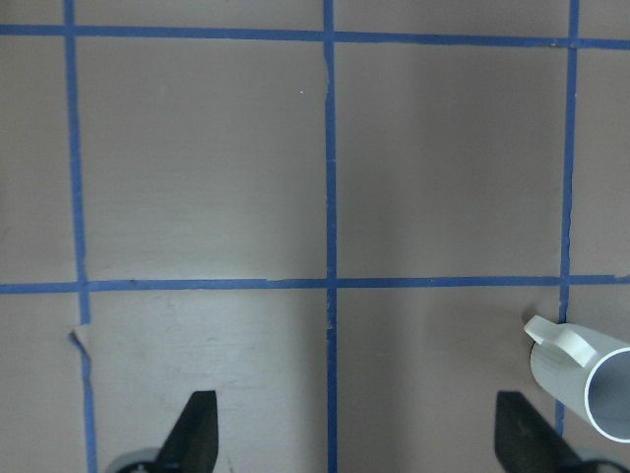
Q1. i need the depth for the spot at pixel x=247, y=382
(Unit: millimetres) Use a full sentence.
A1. The estimated depth of the spot at pixel x=247, y=382 from the camera is 454 millimetres.

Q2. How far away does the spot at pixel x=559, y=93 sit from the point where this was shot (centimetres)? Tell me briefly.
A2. The depth of the spot at pixel x=559, y=93 is 44.9 centimetres.

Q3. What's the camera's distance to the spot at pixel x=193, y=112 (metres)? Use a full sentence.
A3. Relative to the camera, the spot at pixel x=193, y=112 sits at a depth of 0.425 metres.

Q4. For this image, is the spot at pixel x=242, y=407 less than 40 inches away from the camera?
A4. yes

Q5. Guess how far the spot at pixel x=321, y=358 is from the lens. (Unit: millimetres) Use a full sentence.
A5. Measured from the camera, the spot at pixel x=321, y=358 is 458 millimetres away.

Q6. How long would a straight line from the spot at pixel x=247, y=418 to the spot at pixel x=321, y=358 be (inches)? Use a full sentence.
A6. In the real scene, the spot at pixel x=247, y=418 and the spot at pixel x=321, y=358 are separated by 3.7 inches, point to point.

